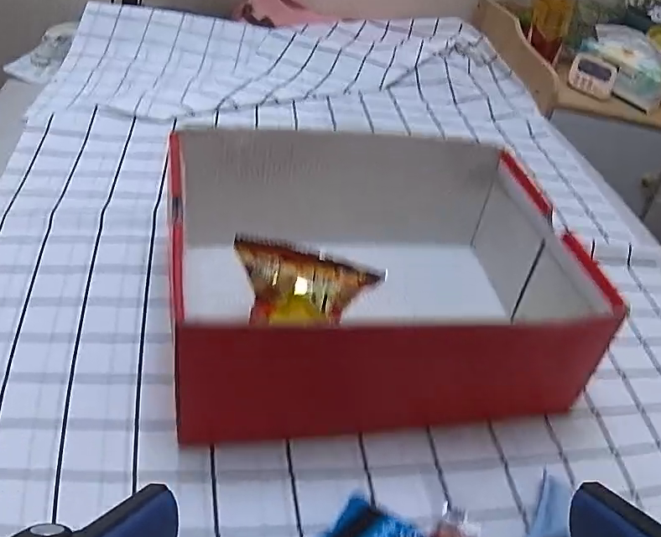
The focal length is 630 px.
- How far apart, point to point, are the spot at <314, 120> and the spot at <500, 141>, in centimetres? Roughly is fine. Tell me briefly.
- Going straight from the spot at <314, 120> to the spot at <500, 141> covers 25 centimetres.
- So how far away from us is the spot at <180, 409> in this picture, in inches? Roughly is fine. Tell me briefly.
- Measured from the camera, the spot at <180, 409> is 13 inches away.
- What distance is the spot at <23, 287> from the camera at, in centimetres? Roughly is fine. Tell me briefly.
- The spot at <23, 287> appears at a camera distance of 45 centimetres.
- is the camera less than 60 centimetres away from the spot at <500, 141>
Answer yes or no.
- no
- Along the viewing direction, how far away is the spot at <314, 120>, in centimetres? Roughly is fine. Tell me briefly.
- From the viewpoint of this photo, the spot at <314, 120> is 75 centimetres away.
